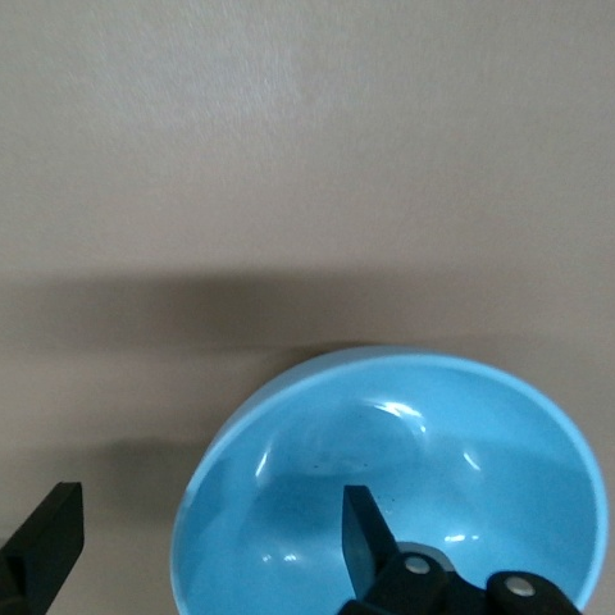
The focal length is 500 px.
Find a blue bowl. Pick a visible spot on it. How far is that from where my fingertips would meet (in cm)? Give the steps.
Where the fingertips would meet: pixel (213, 500), depth ~ 16.4 cm
Blue bowl: pixel (478, 470), depth ~ 17.8 cm
Forward = object depth - fingertip depth = 17.8 - 16.4 = 1.4 cm
Right of the fingertips ~ 9.4 cm
Down from the fingertips ~ -0.5 cm
Total distance = sqrt(forward**2 + right**2 + down**2) = sqrt(1.4**2 + 9.4**2 + (-0.5)**2) = 9.5 cm
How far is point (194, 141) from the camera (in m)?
0.172
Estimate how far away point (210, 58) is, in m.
0.166
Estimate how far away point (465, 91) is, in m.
0.169
